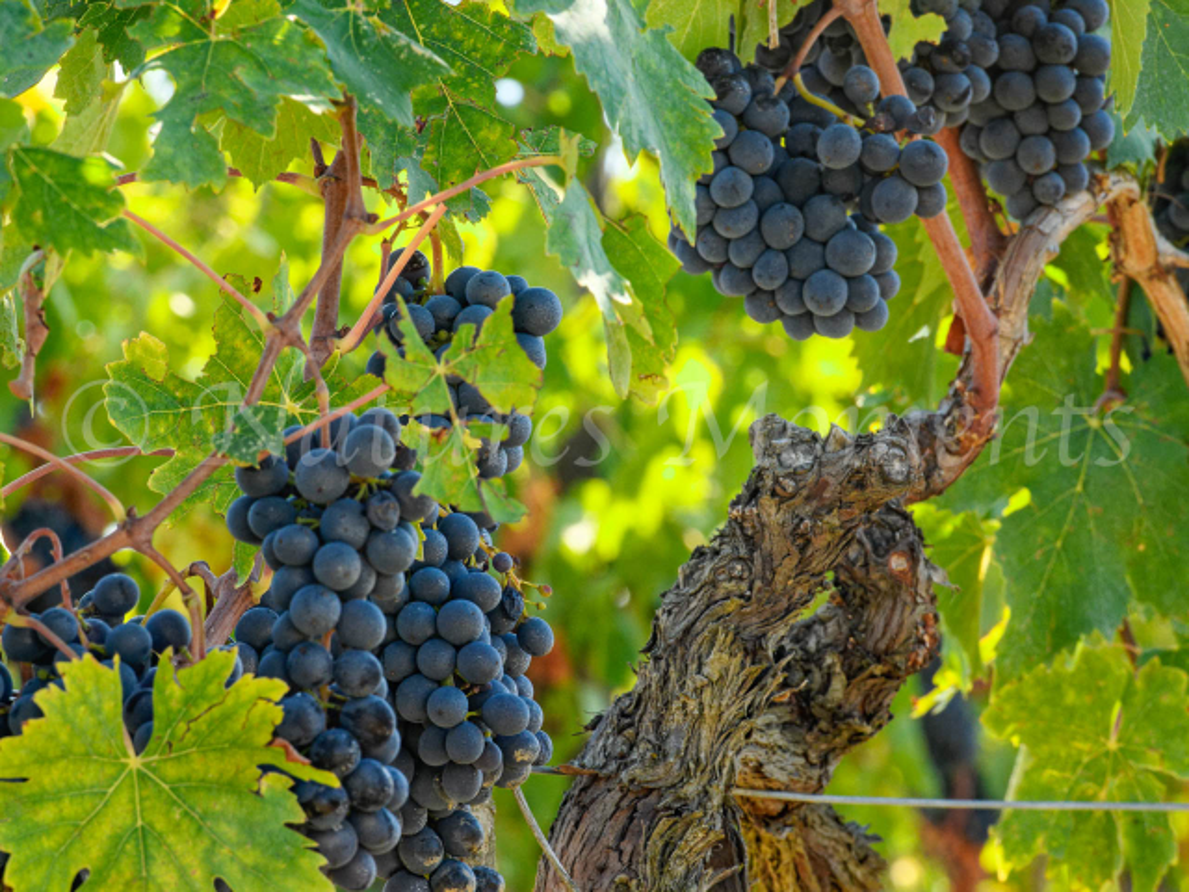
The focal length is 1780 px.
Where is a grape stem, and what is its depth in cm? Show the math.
Pixel: (465, 188)
Edge pixels: (370, 227), (556, 157)
Span in the image = √((556 - 370)² + (227 - 157)²) = 199 px
Actual span ≈ 6.3 cm
Depth = focal length · actual span / span in the image = 1780 · 6.3 / 199 = 56.4 cm
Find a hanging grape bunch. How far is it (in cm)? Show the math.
Pixel: (810, 194)
Edge pixels: (803, 339), (836, 23)
Span in the image = √((836 - 803)² + (339 - 23)²) = 318 px
Actual span ≈ 12.7 cm
Depth = focal length · actual span / span in the image = 1780 · 12.7 / 318 = 71.1 cm
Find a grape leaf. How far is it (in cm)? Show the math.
Pixel: (212, 404)
Edge pixels: (108, 417), (366, 383)
Span in the image = √((366 - 108)² + (417 - 383)²) = 260 px
Actual span ≈ 8.6 cm
Depth = focal length · actual span / span in the image = 1780 · 8.6 / 260 = 58.9 cm
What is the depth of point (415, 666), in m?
0.540
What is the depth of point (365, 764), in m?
0.504
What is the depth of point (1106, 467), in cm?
92.5
